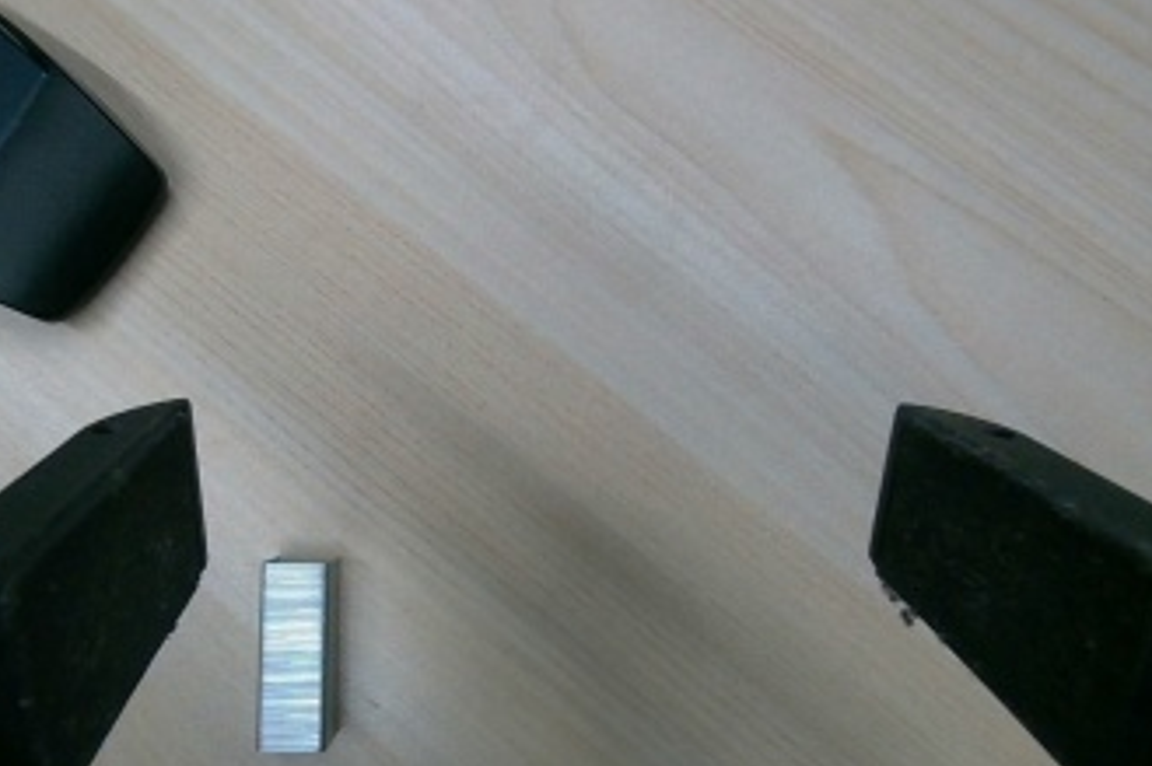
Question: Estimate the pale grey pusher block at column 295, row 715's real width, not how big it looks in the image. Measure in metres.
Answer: 0.013 m

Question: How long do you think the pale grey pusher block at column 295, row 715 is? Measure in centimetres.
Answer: 3.4 cm

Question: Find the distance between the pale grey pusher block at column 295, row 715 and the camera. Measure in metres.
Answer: 0.137 m

